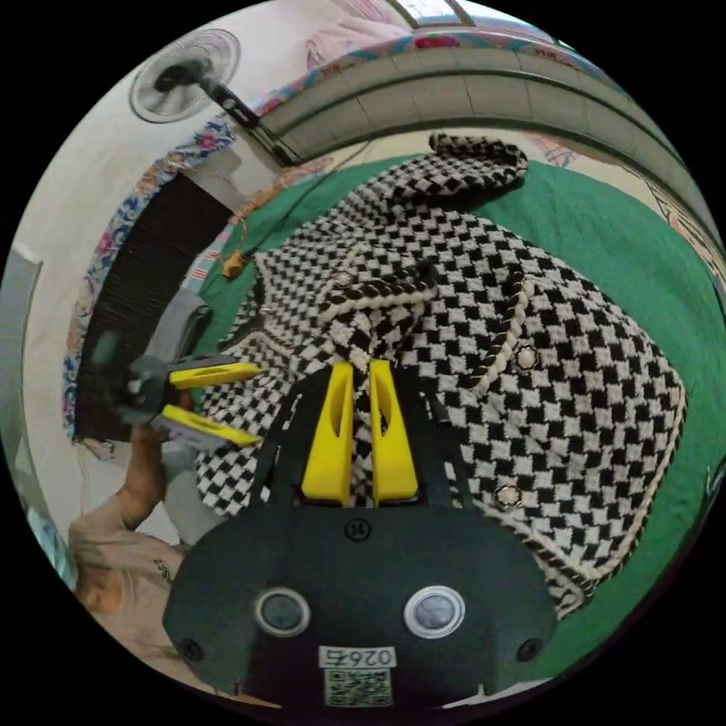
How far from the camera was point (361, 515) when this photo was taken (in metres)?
0.048

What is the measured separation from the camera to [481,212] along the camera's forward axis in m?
0.167

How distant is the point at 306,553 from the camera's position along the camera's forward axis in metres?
0.038

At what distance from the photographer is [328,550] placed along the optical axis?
40 mm

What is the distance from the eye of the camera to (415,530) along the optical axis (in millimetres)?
43

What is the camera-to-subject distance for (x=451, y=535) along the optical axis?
0.041 m
